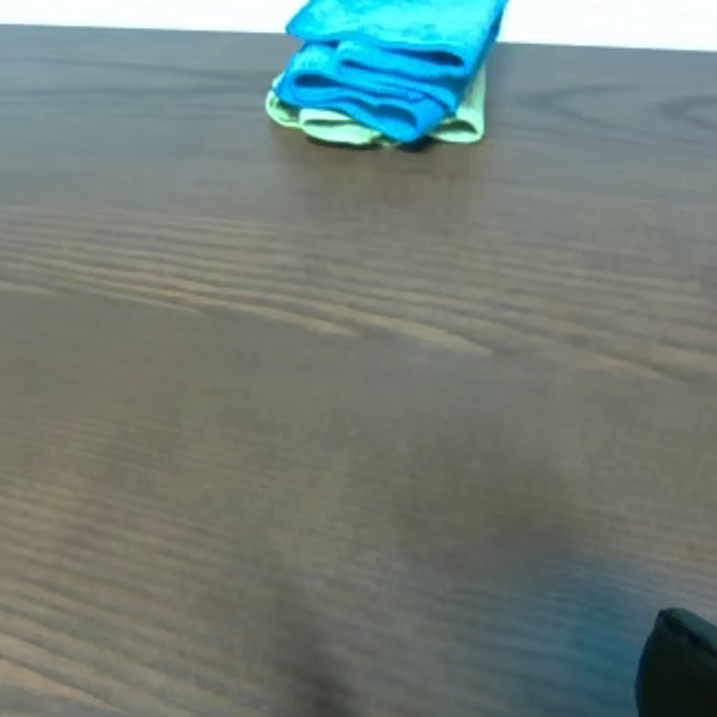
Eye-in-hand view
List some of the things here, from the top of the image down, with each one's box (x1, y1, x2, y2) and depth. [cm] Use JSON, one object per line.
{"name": "blue folded towel", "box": [277, 0, 506, 142], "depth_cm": 40.6}
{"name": "light green folded cloth", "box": [266, 70, 486, 146], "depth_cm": 43.7}

